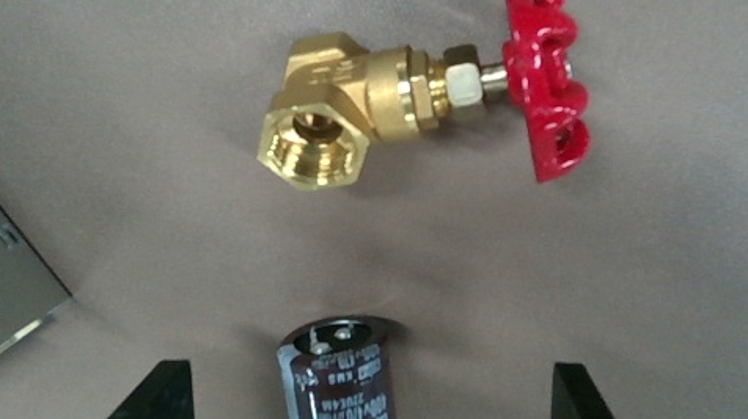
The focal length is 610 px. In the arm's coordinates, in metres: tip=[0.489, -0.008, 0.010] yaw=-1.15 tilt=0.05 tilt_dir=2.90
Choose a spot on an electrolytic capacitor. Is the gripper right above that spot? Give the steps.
Electrolytic capacitor: pixel (344, 415)
Going straight down, the gripper lands at: (372, 396)
Error right in the picture ≈ -0.006 m
Error up in the picture ≈ -0.002 m
Picture right, in the arm's axes = (cos(yaw), sin(yaw)) = (cos(-1.15), sin(-1.15)) = (0.408, -0.913)
Picture up, in the arm's axes = (-sin(yaw), cos(yaw)) = (0.913, 0.408)
Move = error right * picture right + error up * picture up = -0.006 * (0.408, -0.913) + (-0.002) * (0.913, 0.408) = (-0.004, 0.005) m
Target = tip + move = (0.489, -0.008) + (-0.004, 0.005) = (0.485, -0.003) m
Length of the move = sqrt((-0.004)^2 + 0.005^2) = 0.006 m
Lined up (within 0.02 m)? 0.006 < 0.02, so yes
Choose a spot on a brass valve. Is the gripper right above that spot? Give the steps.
Brass valve: pixel (428, 93)
Going straight down, the gripper lands at: (372, 396)
Error right in the picture ≈ 0.017 m
Error up in the picture ≈ 0.081 m
Picture right, in the arm's axes = (cos(yaw), sin(yaw)) = (cos(-1.15), sin(-1.15)) = (0.408, -0.913)
Picture up, in the arm's axes = (-sin(yaw), cos(yaw)) = (0.913, 0.408)
Move = error right * picture right + error up * picture up = 0.017 * (0.408, -0.913) + 0.081 * (0.913, 0.408) = (0.081, 0.018) m
Target = tip + move = (0.489, -0.008) + (0.081, 0.018) = (0.570, 0.010) m
Length of the move = sqrt(0.081^2 + 0.018^2) = 0.083 m
Lined up (within 0.02 m)? 0.083 >= 0.02, so no
